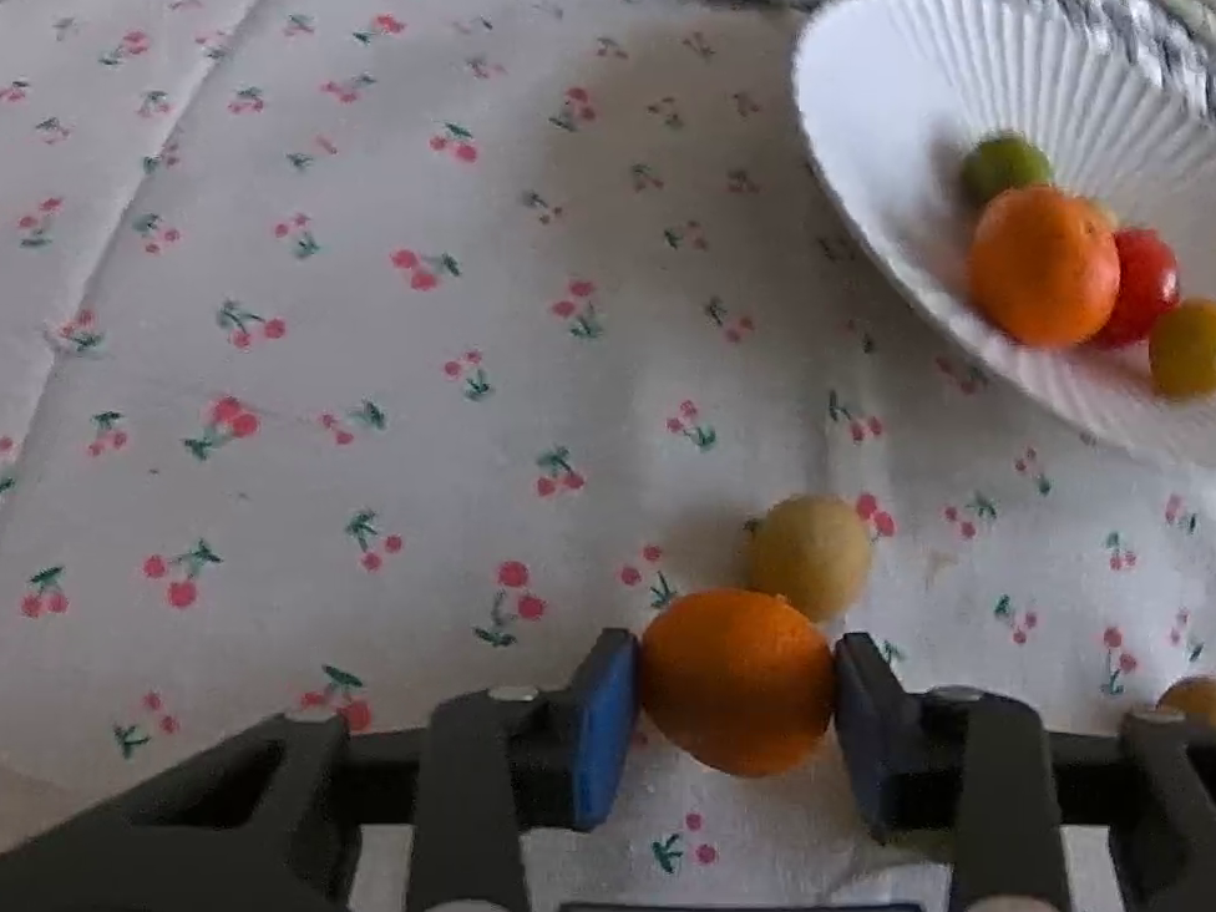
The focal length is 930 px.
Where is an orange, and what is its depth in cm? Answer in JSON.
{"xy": [733, 667], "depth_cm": 13.9}
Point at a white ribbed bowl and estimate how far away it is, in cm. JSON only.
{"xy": [898, 76], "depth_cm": 29.7}
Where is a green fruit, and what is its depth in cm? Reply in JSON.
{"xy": [1002, 161], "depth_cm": 29.0}
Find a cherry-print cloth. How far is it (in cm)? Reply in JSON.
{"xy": [241, 330], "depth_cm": 20.1}
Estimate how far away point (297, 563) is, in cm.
17.8
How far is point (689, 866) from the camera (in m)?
0.168
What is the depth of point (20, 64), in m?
0.218
